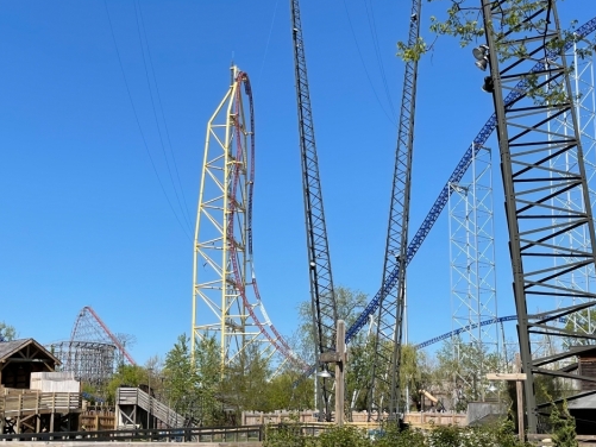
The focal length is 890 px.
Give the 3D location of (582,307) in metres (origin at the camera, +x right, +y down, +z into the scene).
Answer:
(6.75, 2.00, 21.04)

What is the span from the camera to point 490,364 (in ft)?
179

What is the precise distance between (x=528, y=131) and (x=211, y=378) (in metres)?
28.9

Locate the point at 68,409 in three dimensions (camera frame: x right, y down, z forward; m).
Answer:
(-9.55, 7.75, 36.60)

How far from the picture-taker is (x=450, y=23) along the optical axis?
944cm

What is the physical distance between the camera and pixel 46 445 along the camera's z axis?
2122cm

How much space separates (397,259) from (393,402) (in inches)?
510

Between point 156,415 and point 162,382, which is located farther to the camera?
point 162,382

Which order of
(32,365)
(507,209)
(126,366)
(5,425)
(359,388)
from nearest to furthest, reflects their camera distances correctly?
(507,209) < (5,425) < (32,365) < (359,388) < (126,366)

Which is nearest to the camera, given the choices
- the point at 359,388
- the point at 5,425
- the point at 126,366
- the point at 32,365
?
the point at 5,425

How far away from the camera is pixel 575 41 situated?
9.19m

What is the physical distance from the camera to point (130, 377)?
2594 inches

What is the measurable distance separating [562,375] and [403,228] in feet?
108

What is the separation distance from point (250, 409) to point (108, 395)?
17308 millimetres

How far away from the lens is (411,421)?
36.1 m

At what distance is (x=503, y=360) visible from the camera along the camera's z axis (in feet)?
168

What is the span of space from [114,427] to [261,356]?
38.1 ft

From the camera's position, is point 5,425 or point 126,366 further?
point 126,366

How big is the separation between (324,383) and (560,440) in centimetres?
2997

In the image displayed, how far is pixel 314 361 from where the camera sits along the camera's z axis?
65.6 metres

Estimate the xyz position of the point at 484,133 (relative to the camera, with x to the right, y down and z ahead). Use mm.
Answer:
(10186, -4884, 48498)

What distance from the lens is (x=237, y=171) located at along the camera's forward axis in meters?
58.1
